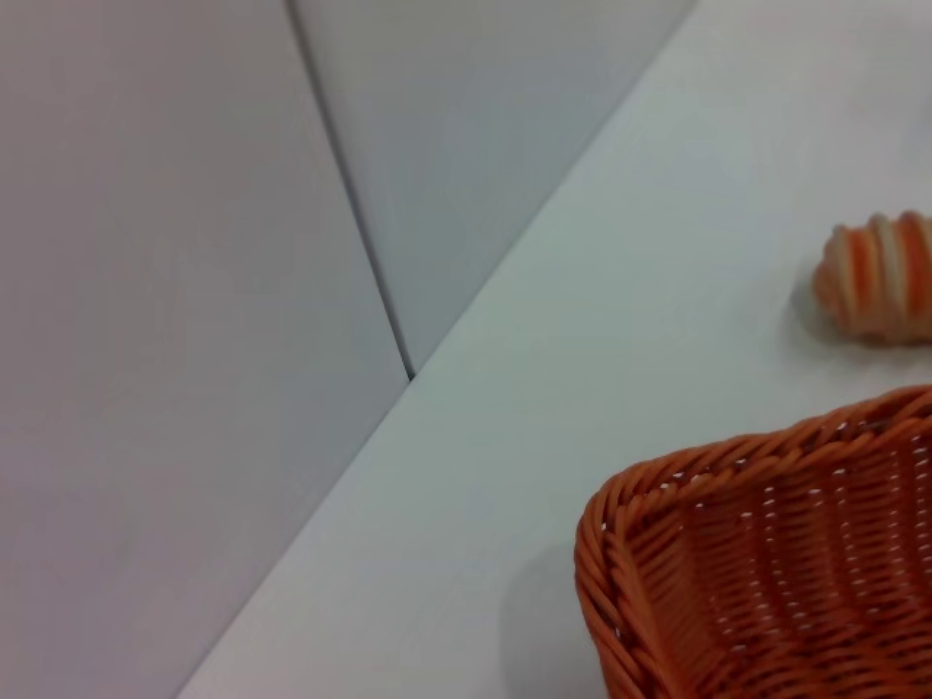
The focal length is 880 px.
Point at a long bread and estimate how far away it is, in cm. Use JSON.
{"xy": [877, 278], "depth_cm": 38.5}
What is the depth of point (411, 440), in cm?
42.8
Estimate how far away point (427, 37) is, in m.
0.345
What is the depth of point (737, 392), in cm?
41.2
